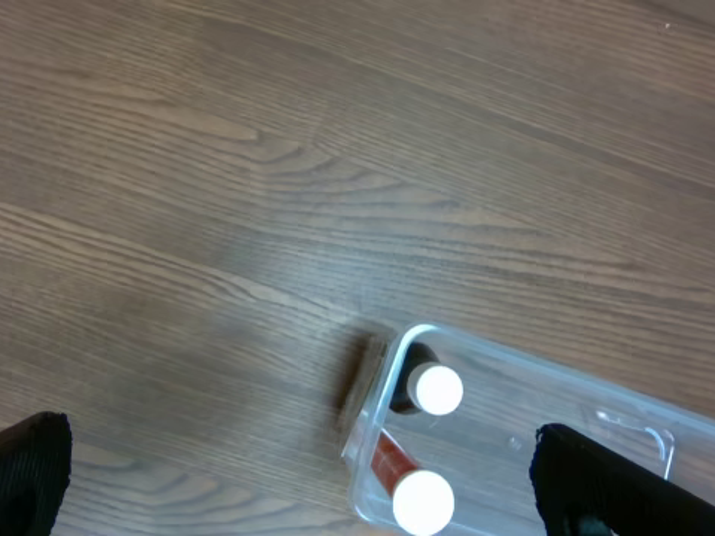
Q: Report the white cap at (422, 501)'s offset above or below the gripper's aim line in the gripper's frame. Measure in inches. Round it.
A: Just 6 inches down.
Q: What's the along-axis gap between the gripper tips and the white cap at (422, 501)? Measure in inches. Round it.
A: The white cap at (422, 501) is 4 inches ahead.
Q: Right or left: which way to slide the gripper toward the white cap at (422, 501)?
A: right
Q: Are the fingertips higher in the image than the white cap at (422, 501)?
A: Yes.
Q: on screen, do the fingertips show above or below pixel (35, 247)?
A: In the picture, the fingertips are below pixel (35, 247).
